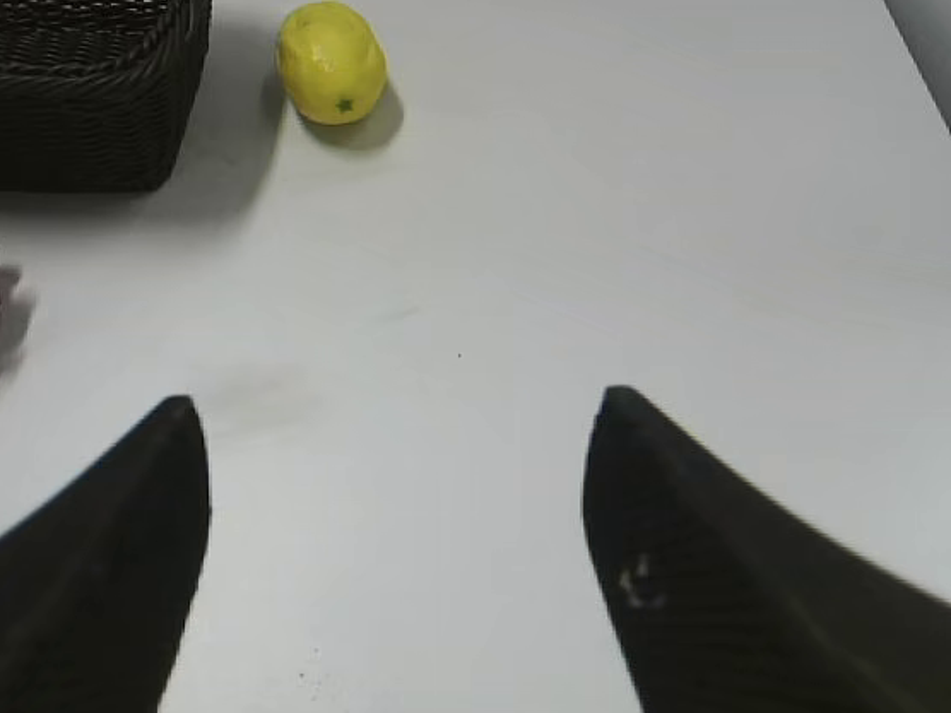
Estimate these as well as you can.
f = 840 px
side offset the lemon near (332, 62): left by 3 centimetres
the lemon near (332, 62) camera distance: 48 centimetres
